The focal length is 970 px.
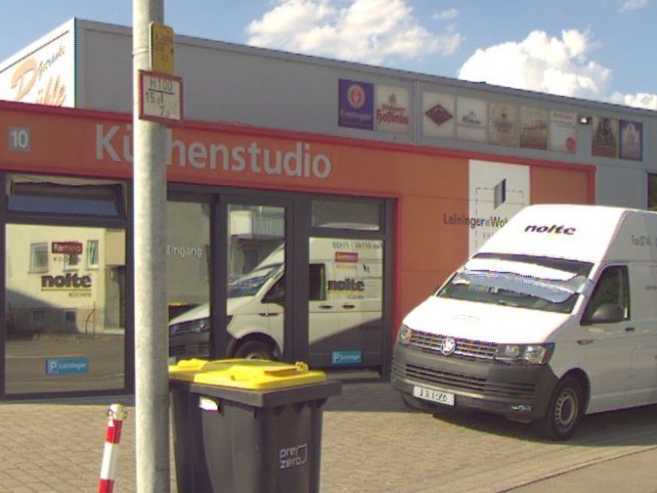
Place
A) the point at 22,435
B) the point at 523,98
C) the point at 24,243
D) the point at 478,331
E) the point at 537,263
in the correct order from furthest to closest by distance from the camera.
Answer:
the point at 24,243 > the point at 523,98 > the point at 537,263 > the point at 478,331 > the point at 22,435

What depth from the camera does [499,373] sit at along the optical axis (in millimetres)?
10018

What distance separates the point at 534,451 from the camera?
9247mm

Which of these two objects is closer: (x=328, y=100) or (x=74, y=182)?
(x=74, y=182)

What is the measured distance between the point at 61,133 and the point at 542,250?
215 inches

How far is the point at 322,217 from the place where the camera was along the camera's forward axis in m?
12.9

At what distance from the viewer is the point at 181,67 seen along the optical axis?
4.15 meters

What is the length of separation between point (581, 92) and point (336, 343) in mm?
6802

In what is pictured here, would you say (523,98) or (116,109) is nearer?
(116,109)

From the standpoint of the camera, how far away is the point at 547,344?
10.2 meters

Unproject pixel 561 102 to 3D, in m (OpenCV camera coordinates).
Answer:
(3.89, -2.36, 17.95)

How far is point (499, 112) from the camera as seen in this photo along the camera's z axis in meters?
17.0

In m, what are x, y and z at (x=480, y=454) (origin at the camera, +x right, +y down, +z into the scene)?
(1.32, 1.79, 9.00)

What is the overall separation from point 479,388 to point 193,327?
4309 mm

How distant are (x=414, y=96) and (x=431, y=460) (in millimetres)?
8382

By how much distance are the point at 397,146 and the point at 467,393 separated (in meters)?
4.51

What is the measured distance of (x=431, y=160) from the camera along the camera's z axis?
14.0 metres

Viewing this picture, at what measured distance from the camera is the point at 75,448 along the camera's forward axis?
7625 millimetres

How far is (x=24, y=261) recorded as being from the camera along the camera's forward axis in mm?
41318

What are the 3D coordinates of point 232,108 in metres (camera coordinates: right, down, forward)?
(-1.37, -1.86, 13.71)

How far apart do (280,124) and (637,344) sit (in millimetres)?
4756

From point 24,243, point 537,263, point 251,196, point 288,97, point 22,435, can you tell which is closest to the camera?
point 22,435

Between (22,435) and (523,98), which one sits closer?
(22,435)
